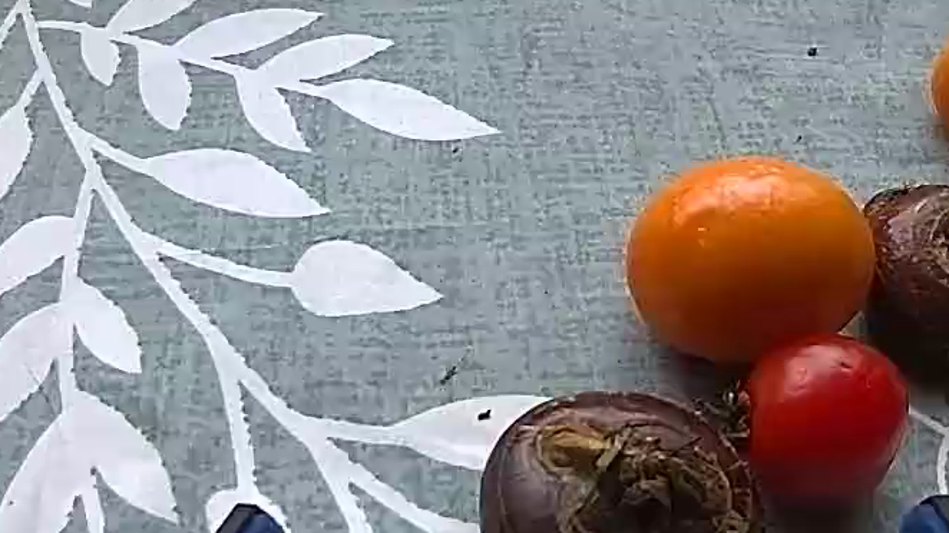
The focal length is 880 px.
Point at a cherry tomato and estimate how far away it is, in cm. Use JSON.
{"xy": [827, 401], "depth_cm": 13.3}
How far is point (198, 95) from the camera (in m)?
0.196
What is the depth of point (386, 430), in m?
0.147
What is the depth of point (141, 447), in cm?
13.7
